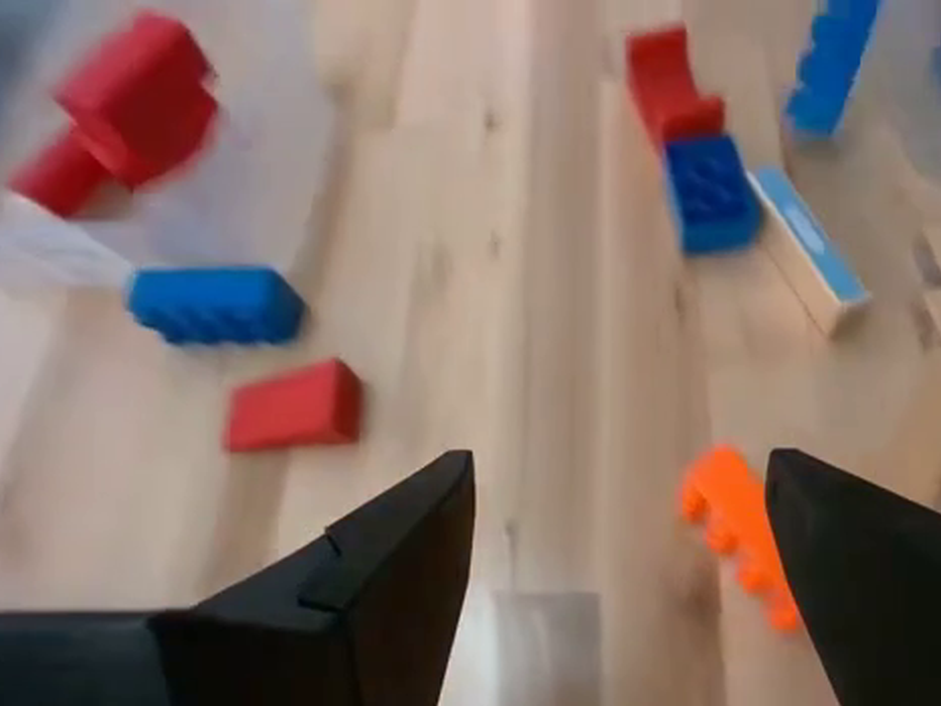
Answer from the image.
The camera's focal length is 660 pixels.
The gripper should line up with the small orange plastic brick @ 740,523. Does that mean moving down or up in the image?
Down
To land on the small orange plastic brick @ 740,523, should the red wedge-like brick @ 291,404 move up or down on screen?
Down
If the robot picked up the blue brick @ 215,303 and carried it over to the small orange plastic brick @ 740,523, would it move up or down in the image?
Down
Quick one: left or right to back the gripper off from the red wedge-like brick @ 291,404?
Right
